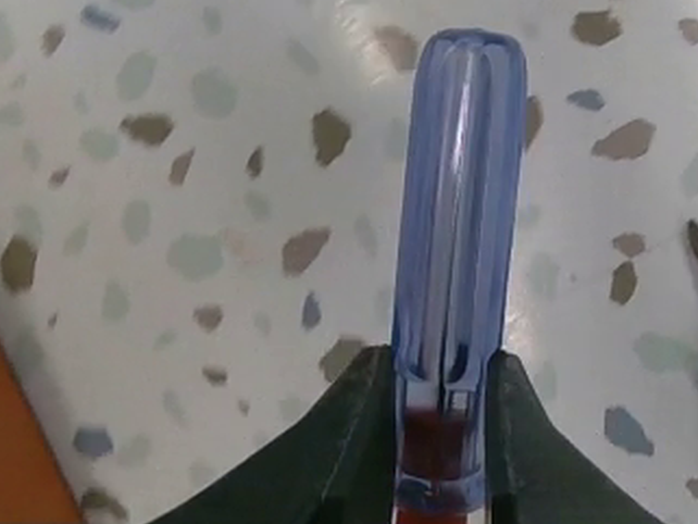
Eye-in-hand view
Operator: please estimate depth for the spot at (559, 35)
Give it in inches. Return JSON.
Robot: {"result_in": 10.7}
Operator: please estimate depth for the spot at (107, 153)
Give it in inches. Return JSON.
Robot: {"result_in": 12.7}
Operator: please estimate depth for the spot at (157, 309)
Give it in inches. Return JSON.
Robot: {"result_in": 12.4}
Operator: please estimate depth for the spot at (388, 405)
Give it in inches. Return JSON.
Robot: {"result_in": 4.7}
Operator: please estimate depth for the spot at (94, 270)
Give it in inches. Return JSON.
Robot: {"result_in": 12.7}
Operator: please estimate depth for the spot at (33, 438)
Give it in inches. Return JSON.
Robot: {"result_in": 12.7}
